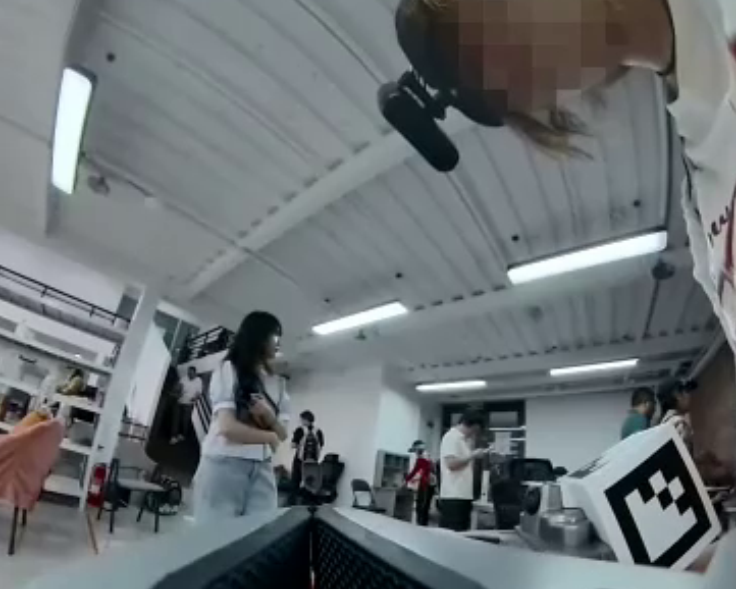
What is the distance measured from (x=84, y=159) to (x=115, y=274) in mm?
1647

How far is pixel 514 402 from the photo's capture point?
18.189 ft

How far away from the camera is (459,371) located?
513.9 cm

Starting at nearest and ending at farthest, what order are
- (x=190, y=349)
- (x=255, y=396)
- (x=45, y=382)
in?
1. (x=255, y=396)
2. (x=45, y=382)
3. (x=190, y=349)

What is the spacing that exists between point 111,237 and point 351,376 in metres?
4.190

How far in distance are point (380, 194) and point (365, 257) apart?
2.591ft

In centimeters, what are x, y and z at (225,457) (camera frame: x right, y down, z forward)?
(-56.4, 64.7, 102.4)

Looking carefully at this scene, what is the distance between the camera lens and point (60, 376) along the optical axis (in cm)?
211.9

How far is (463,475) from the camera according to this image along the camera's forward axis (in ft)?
7.560

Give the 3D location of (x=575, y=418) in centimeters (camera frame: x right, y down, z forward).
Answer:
(382.8, 203.2, 486.8)

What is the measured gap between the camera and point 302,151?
6.945 feet

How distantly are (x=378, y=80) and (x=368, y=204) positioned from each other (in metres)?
0.989

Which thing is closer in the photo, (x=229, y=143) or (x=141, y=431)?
(x=229, y=143)

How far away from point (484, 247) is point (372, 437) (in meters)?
3.366

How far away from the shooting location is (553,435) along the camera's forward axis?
16.117 feet

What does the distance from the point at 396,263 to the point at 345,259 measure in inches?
19.97

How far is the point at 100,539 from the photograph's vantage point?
4.162ft

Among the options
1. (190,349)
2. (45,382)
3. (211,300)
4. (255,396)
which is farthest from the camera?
(190,349)

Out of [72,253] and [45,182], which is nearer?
[45,182]

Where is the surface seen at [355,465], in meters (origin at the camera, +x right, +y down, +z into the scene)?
(-0.126, 2.737, 4.449)

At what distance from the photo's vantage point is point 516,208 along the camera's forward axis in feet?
7.856

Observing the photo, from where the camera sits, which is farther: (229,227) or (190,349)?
(190,349)

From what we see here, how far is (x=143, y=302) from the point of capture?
122.86 inches
